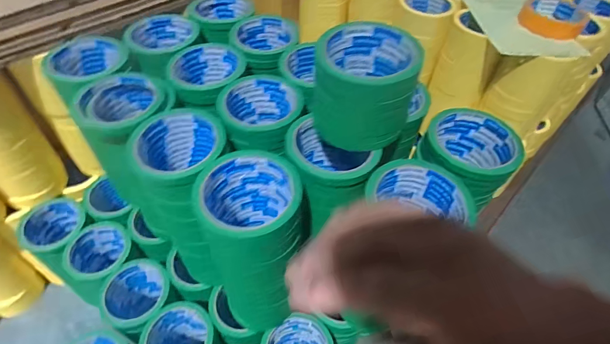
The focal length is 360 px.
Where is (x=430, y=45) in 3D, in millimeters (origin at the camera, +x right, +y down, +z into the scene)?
(220, -222, 631)

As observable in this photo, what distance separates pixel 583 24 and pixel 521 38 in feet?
0.328

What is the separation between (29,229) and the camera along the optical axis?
1.849ft

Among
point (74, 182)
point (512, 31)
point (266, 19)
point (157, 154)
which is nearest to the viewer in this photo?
point (157, 154)

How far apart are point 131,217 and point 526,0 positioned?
2.377 ft

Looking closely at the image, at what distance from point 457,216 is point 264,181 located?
0.609ft

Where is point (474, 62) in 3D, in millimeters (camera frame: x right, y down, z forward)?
(281, -182, 597)

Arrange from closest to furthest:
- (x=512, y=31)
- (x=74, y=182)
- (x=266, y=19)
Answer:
(x=266, y=19) → (x=512, y=31) → (x=74, y=182)

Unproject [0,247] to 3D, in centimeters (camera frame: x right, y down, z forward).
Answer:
(-48.2, 11.9, 57.0)

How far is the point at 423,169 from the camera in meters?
0.342

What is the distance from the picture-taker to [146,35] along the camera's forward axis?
500mm

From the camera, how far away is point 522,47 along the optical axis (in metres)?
0.550

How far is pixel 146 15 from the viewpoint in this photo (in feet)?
1.604

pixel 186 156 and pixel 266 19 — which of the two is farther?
pixel 266 19

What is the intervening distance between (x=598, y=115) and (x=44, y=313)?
2.705 m

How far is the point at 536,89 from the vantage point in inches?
23.20

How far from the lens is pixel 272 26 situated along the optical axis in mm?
511

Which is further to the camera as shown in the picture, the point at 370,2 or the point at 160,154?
the point at 370,2

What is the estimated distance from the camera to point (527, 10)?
58.2cm

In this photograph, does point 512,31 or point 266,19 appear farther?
point 512,31

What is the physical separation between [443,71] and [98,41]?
0.549 metres

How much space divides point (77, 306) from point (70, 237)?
25.8 centimetres

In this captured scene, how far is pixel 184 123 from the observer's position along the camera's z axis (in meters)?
0.386
